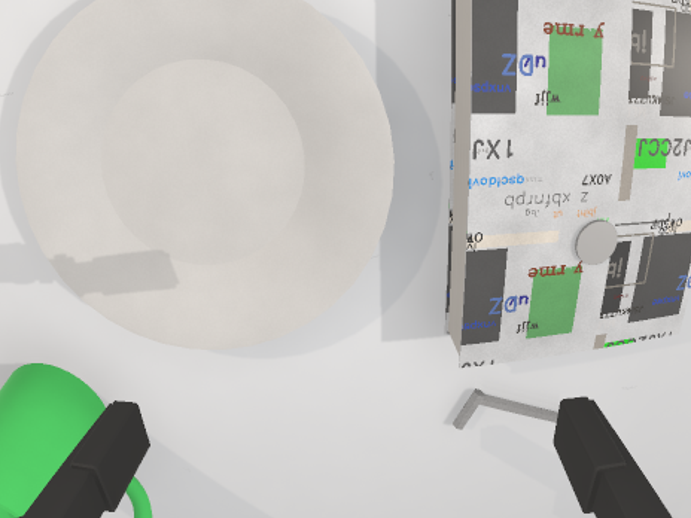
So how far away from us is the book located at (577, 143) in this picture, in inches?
Approx. 7.3 in
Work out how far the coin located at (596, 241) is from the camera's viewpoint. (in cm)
Approx. 20.0 cm
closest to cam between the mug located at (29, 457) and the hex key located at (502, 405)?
The mug
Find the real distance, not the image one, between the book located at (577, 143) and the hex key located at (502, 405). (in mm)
Approx. 147 mm
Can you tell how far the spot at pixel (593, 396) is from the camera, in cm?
Approx. 27.7 cm
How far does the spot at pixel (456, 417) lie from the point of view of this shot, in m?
Approx. 0.273 m
